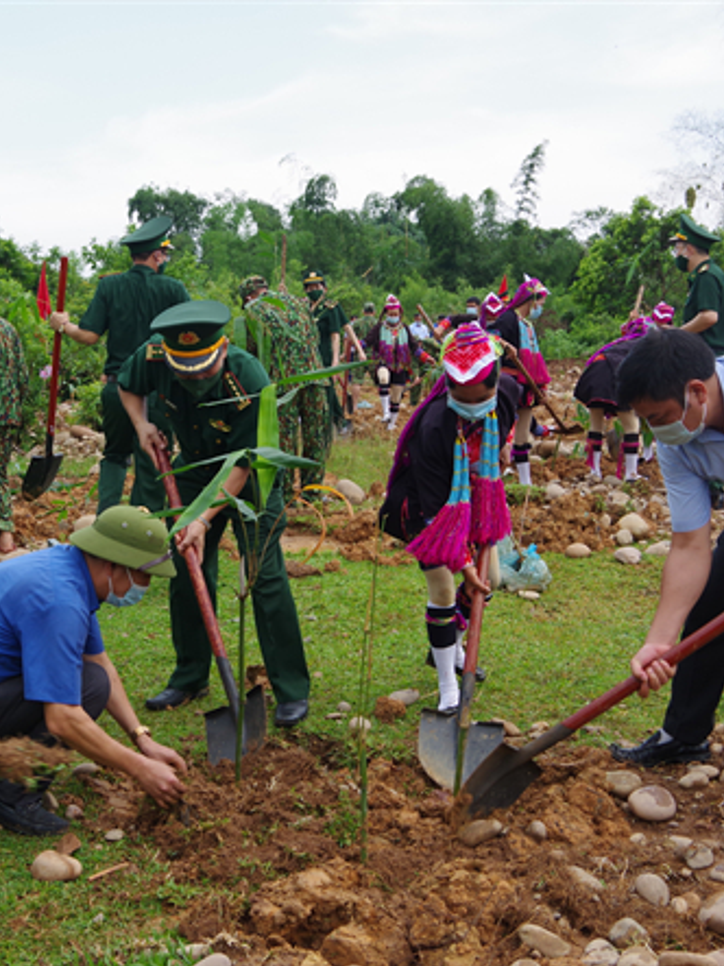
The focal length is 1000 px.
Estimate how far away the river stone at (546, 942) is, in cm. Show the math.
Opposite edges: (518, 926), (566, 955)
Physical size ~ 15.4 cm
Size in pixels = sqrt((566 - 518)**2 + (955 - 926)**2) = 56 px
Distance = focal length * physical size / size in pixels = 1000 * 15.4 / 56 = 275.0 cm
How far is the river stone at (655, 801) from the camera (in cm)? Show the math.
Opposite edges: (627, 802), (676, 802)
Physical size ~ 17.3 cm
Size in pixels = 676 - 627 = 49 px
Distance = focal length * physical size / size in pixels = 1000 * 17.3 / 49 = 353.1 cm
